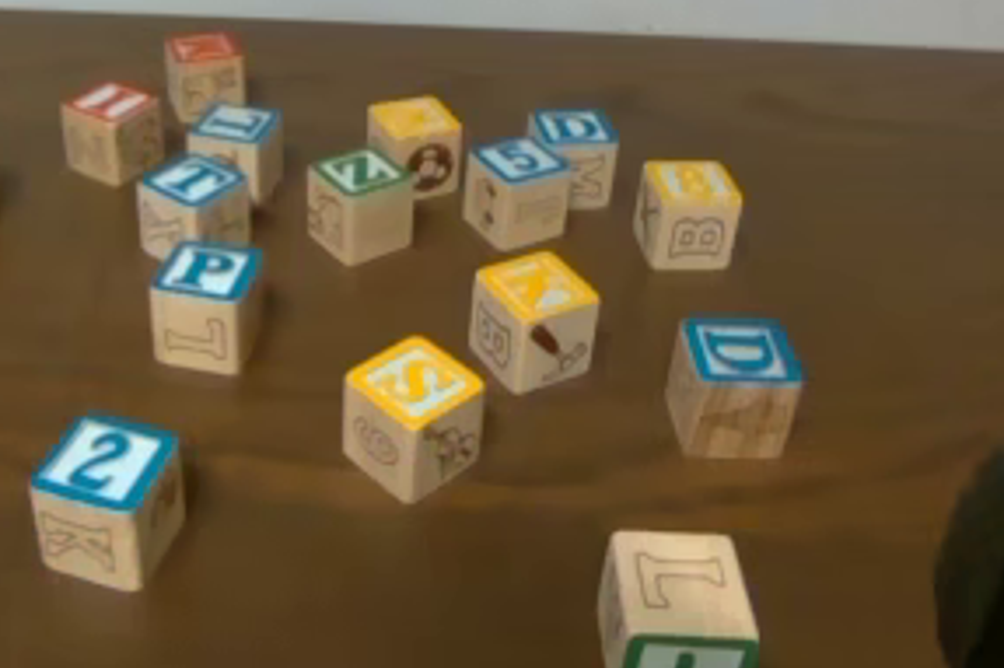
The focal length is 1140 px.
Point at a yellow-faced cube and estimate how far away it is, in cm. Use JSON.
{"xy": [411, 393], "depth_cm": 31.2}
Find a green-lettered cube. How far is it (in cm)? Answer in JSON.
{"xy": [673, 592], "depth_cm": 25.5}
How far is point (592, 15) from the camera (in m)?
0.603
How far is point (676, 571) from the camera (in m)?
0.260
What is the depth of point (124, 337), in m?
0.382
